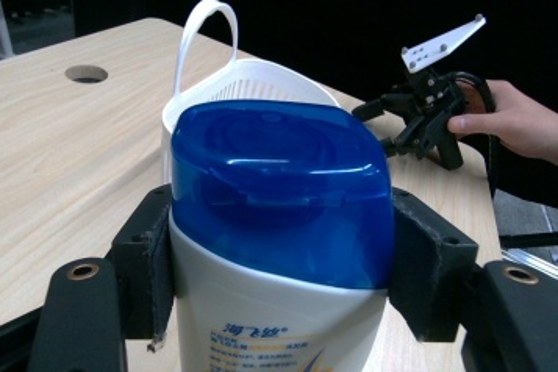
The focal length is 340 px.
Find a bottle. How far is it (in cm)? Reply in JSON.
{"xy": [282, 218], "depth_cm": 6.8}
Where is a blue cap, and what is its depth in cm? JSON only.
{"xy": [282, 188], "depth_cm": 6.6}
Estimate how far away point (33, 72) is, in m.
0.396
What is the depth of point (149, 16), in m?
1.392
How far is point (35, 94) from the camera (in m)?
0.367
